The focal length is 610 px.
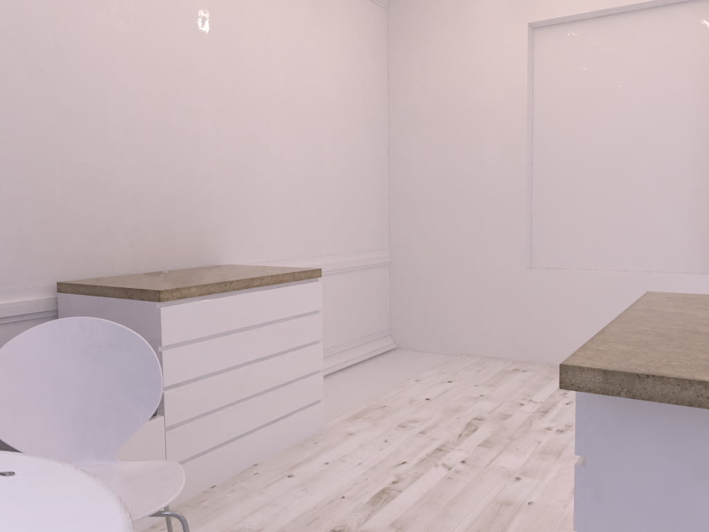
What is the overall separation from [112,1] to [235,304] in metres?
1.54

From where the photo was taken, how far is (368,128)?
4832 millimetres

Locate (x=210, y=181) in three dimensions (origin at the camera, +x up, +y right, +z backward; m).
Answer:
(0.47, -0.80, -3.42)

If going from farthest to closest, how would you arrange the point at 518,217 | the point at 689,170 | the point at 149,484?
the point at 518,217 > the point at 689,170 > the point at 149,484

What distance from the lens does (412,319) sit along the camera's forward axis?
201 inches

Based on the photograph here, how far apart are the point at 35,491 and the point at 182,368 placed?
130 cm

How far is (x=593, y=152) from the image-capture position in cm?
439

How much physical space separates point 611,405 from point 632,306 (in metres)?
0.66

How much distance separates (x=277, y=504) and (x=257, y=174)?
204 centimetres

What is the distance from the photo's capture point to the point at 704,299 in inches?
73.2

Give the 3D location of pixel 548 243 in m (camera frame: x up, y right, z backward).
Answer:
(0.17, 1.46, -4.60)

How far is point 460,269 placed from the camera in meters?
4.85

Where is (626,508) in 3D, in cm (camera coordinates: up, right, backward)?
(-46, 52, -117)

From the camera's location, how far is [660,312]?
1.64 meters

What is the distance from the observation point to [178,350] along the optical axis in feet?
7.76

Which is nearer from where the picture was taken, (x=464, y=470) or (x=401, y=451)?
(x=464, y=470)

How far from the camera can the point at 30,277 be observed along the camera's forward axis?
8.43 ft

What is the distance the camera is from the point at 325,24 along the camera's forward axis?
4.30 meters

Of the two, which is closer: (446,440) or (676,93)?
(446,440)

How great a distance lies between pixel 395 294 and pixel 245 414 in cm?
265

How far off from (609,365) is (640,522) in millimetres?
336

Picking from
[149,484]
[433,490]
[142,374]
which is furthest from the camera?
[433,490]

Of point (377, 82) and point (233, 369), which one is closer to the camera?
point (233, 369)
